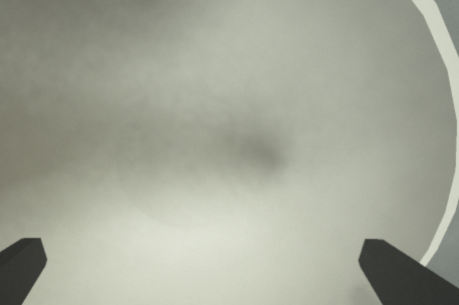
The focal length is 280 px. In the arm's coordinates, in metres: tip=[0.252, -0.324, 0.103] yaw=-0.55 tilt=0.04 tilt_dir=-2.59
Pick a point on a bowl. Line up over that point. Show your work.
Bowl: at (201, 169)
Where the gripper would land: (206, 167)
Gap right in the picture ≈ -0.003 m
Gap up in the picture ≈ -0.001 m
Picture right, in the arm's axes = (cos(yaw), sin(yaw)) = (cos(-0.55), sin(-0.55)) = (0.853, -0.523)
Picture up, in the arm's axes = (-sin(yaw), cos(yaw)) = (0.523, 0.853)
Move = gap right * picture right + gap up * picture up = -0.003 * (0.853, -0.523) + (-0.001) * (0.523, 0.853) = (-0.003, 0.001) m
Target = tip + move = (0.252, -0.324) + (-0.003, 0.001) = (0.249, -0.323) m
Length of the move = sqrt((-0.003)^2 + 0.001^2) = 0.003 m
Already lined up (within 0.02 m)? 0.003 < 0.02, so yes
